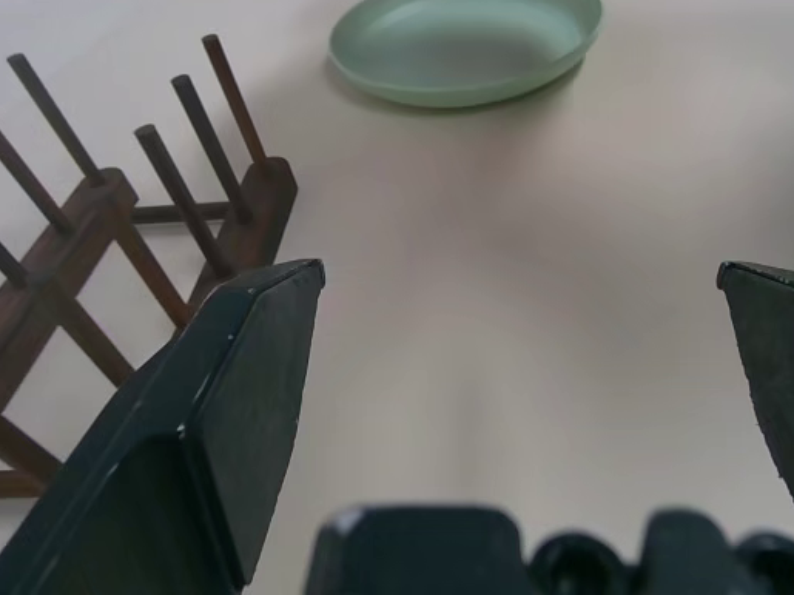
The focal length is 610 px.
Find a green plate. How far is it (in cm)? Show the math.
Position in the image: (467, 33)
Endpoints: (328, 48), (599, 26)
Size in the image = √((599 - 328)² + (48 - 26)²) = 272 px
Physical size ≈ 18.2 cm
Distance = focal length × physical size / size in the image = 610 × 18.2 / 272 = 40.8 cm
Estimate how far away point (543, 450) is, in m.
0.211
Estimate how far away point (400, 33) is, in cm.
45.6
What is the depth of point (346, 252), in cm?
29.4
